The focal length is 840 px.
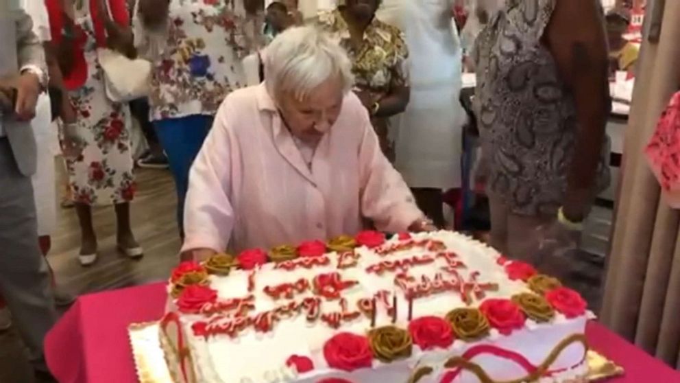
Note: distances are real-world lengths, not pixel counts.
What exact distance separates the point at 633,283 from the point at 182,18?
1.86 meters

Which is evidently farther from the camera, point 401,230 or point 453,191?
point 453,191

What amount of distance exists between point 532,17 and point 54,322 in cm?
176

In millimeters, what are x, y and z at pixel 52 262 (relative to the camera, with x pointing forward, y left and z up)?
(3789, 1302, -321)

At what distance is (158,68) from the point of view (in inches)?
123

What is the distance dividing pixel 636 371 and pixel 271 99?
103 cm

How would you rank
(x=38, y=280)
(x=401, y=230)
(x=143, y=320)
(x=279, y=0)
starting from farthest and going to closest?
1. (x=279, y=0)
2. (x=38, y=280)
3. (x=401, y=230)
4. (x=143, y=320)

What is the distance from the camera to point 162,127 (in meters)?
3.14

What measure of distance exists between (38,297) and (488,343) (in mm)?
1729

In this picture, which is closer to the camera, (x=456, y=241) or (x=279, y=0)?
(x=456, y=241)

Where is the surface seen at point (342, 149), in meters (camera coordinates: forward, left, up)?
(2.09, -0.01, 0.10)

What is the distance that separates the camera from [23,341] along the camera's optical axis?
2.78 meters

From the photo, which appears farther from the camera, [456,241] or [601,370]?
[456,241]

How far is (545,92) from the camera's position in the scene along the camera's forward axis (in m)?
2.02

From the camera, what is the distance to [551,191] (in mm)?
2109

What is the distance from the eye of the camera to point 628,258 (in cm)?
194

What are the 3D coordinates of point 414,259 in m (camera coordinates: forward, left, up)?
(1.69, -0.15, -0.14)

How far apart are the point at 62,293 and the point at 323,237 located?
5.56 ft

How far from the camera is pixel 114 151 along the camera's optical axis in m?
3.63

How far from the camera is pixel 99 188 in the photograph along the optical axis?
12.0 feet

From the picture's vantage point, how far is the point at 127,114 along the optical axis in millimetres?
3633

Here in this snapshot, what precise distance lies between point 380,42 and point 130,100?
1.23 meters

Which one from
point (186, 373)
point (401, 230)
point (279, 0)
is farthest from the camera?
point (279, 0)
